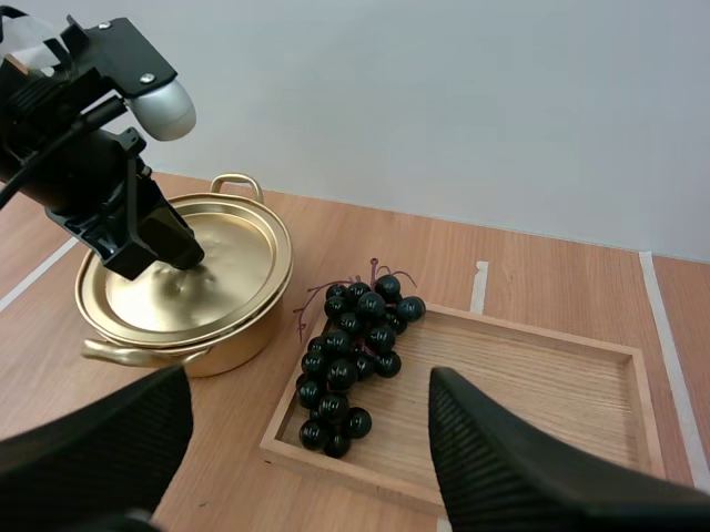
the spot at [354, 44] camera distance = 0.384 metres
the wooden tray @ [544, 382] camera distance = 0.337 metres
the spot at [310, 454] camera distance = 0.288 metres
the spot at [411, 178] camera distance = 0.468 metres
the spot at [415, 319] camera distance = 0.334 metres
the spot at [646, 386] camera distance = 0.317 metres
